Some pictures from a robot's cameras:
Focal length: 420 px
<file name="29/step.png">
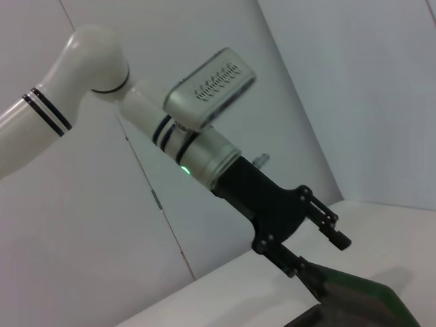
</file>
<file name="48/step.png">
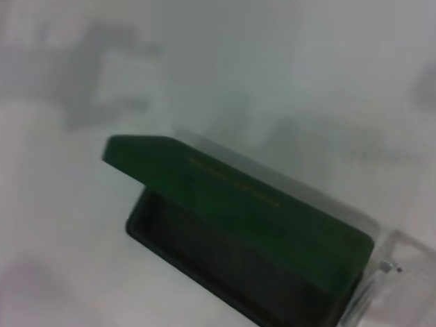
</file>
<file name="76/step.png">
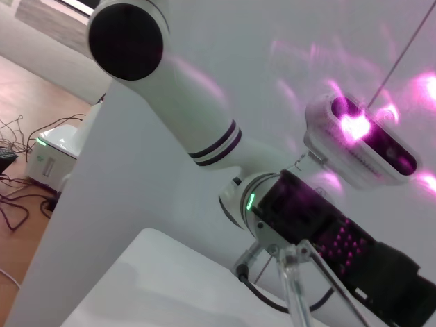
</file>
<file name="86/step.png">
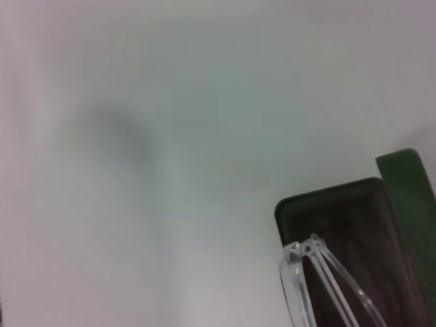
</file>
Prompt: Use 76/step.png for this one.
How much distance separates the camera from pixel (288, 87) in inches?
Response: about 24.1 in

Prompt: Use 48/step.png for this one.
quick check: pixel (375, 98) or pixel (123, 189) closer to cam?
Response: pixel (375, 98)

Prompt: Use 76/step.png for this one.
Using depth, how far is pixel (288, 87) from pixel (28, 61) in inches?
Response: about 99.3 in

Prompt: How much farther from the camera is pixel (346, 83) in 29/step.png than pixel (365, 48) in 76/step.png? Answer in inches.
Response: 4.5 in

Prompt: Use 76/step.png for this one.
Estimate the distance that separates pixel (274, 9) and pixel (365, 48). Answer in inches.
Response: about 5.4 in

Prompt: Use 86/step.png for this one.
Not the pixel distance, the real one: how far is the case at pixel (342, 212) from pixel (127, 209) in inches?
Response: about 5.1 in

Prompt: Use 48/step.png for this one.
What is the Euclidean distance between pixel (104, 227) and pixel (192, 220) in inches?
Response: about 3.3 in

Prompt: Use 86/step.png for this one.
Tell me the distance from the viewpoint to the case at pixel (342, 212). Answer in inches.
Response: about 9.4 in

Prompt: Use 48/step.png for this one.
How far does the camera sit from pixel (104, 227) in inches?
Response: about 13.5 in

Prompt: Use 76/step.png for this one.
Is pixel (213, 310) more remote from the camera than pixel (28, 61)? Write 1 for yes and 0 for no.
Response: 0

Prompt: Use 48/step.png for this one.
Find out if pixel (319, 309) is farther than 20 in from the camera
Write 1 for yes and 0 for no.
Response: 0

